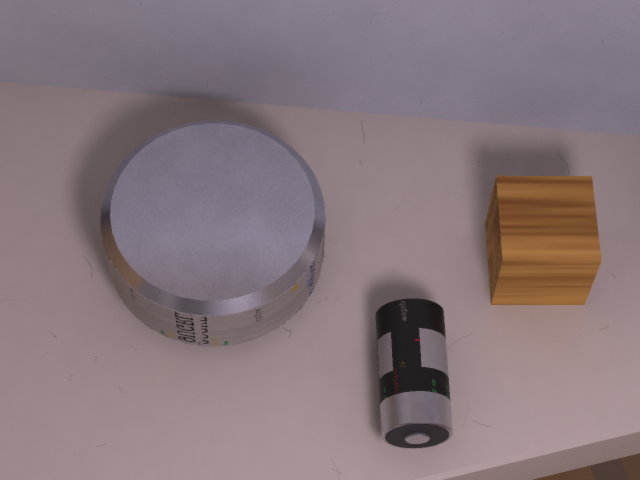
distance from camera to the battery @ (413,374)?
A: 277 mm B: 563 mm
Answer: B
Let me check the distance from the battery @ (413,374) to the block @ (542,240).
A: 37 mm B: 71 mm
Answer: B
Compute the depth of the block @ (542,240) in camera coordinates.
A: 579 mm B: 3238 mm C: 1027 mm D: 1824 mm
Answer: A
Depth of the can @ (213,232) from the viewer?
A: 579 mm B: 271 mm
Answer: A
Distance of the surface at (217,240) from the lens?
A: 577 mm B: 1223 mm
Answer: A
Estimate the camera's range to the surface at (323,240).
A: 591 mm B: 396 mm C: 883 mm D: 265 mm
Answer: A
